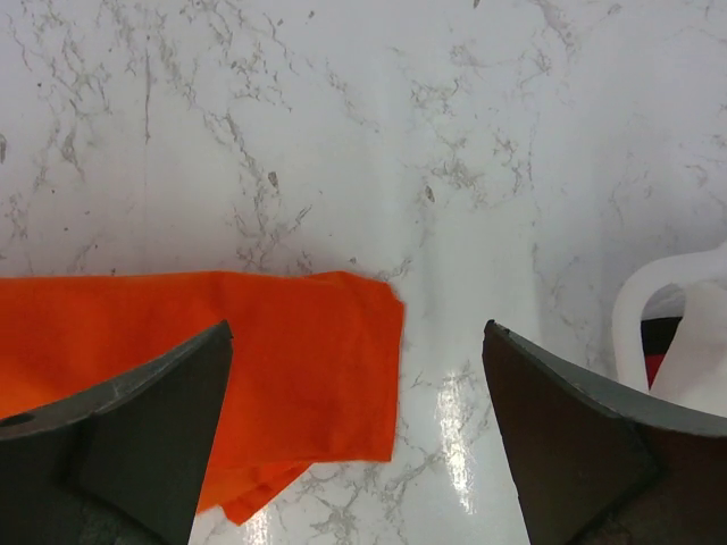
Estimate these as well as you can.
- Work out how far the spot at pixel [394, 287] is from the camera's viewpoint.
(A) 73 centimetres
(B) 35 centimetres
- (B)
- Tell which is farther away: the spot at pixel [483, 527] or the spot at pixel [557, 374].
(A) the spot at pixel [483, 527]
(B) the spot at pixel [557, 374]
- (A)
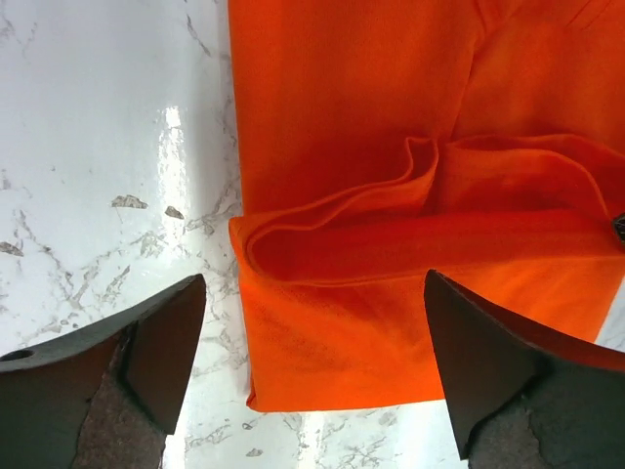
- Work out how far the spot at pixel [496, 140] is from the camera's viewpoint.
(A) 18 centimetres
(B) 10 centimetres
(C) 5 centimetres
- (A)
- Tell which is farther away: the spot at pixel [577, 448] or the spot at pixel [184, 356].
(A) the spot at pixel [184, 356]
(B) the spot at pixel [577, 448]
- (A)
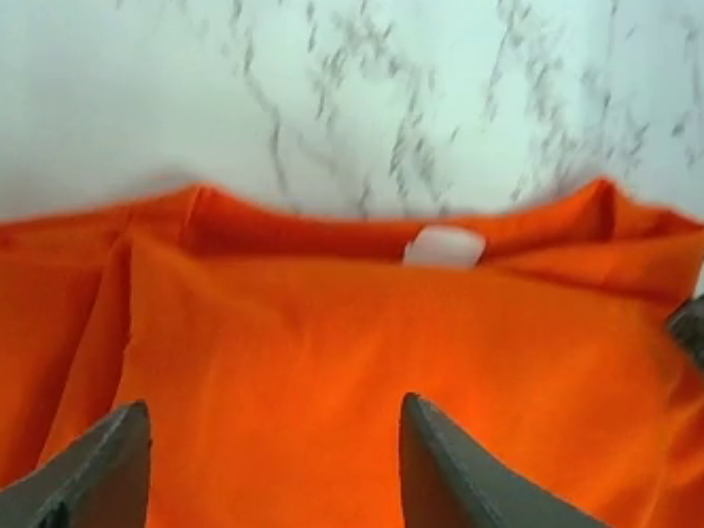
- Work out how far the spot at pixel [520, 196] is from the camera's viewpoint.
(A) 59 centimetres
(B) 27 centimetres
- (B)
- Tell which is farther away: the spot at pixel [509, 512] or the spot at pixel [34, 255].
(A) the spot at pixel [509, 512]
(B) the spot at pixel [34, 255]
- (B)
